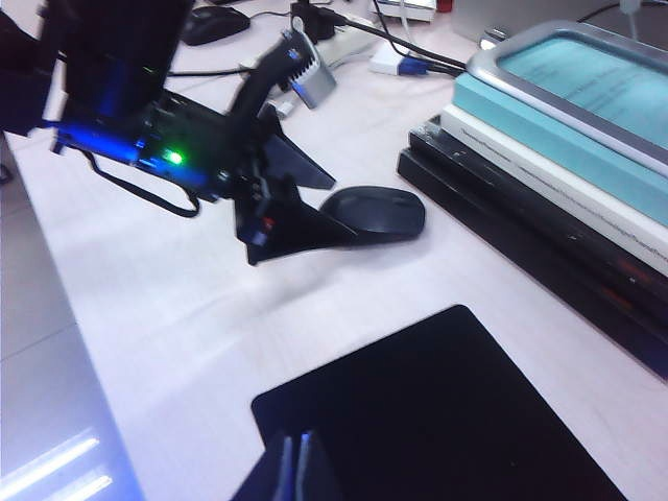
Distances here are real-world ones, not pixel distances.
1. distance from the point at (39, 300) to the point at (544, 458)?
142.9 cm.
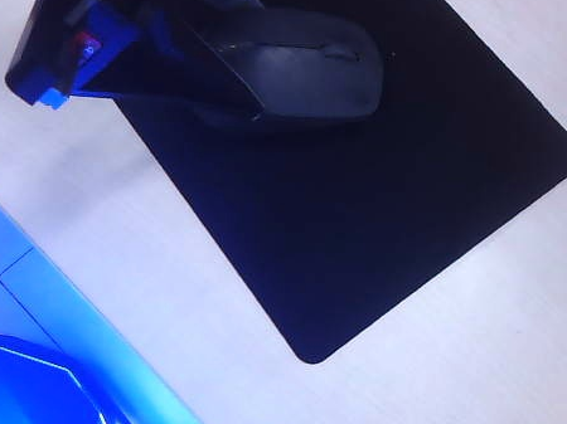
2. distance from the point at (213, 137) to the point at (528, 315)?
17.5 cm.
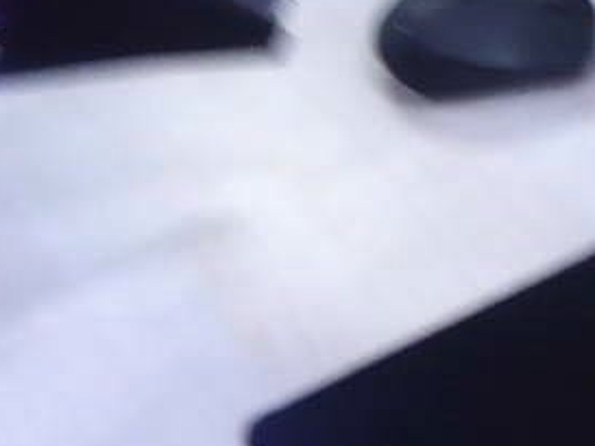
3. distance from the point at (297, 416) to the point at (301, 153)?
11.6 cm.
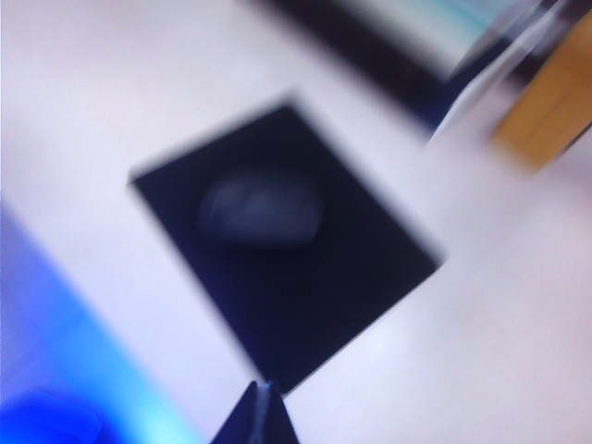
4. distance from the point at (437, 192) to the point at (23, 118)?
38.5 cm.
